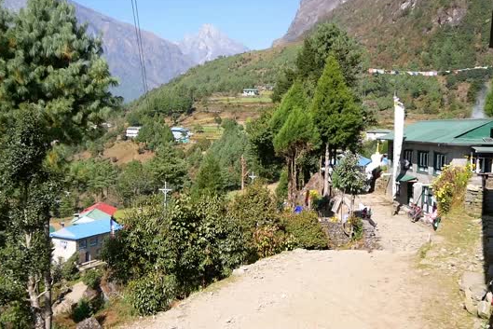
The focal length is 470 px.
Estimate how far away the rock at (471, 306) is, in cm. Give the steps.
Opposite edges: (470, 298), (470, 313)
Real span ≈ 27.2 cm
Apparent span = 313 - 298 = 15 px
Depth = focal length × real span / apparent span = 470 × 27.2 / 15 = 852.3 cm
